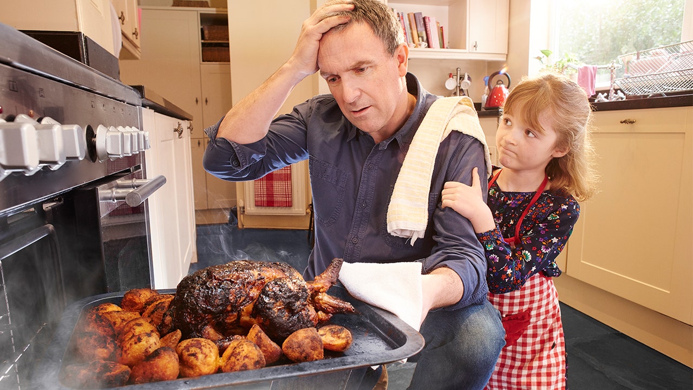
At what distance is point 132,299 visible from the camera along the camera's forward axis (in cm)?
65

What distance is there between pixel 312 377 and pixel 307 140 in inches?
37.5

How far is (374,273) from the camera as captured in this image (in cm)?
68

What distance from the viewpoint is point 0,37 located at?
41 cm

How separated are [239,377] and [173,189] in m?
1.89

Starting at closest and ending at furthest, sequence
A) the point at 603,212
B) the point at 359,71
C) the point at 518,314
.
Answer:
the point at 359,71 → the point at 518,314 → the point at 603,212

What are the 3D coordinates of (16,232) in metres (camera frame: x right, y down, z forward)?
(-0.40, 0.05, 0.56)

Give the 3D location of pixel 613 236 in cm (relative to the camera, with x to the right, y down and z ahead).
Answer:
(128, 20, 221)

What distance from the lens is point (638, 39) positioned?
9.60 ft

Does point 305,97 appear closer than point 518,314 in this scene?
No

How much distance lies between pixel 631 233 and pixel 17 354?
7.57 feet

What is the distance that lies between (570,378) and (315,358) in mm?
1699

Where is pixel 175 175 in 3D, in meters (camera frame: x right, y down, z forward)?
(-0.85, -0.10, 2.29)

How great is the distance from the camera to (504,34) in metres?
3.83

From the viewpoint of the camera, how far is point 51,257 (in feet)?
2.29

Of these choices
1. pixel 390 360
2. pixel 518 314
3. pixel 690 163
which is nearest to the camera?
pixel 390 360

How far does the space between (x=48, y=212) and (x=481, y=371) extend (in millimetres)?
866

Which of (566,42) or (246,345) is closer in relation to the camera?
(246,345)

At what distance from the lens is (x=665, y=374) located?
1864 millimetres

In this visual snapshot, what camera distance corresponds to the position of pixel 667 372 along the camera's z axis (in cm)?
188

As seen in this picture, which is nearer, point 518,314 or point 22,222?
point 22,222

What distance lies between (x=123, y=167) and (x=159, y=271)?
2.40 feet

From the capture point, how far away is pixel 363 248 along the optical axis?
1195 millimetres
